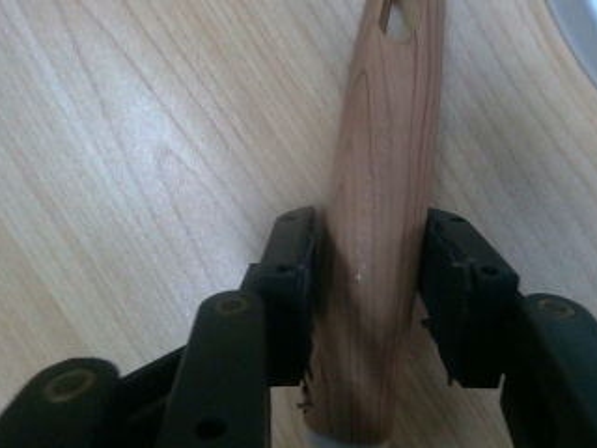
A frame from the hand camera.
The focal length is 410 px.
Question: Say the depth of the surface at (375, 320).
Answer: around 3.3 inches

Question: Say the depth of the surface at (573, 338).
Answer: around 2.3 inches

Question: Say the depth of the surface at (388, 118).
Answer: around 3.1 inches

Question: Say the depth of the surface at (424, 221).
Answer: around 3.4 inches

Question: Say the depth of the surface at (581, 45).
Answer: around 3.9 inches

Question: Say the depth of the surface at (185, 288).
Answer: around 4.5 inches

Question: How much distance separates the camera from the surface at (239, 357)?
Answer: around 2.3 inches

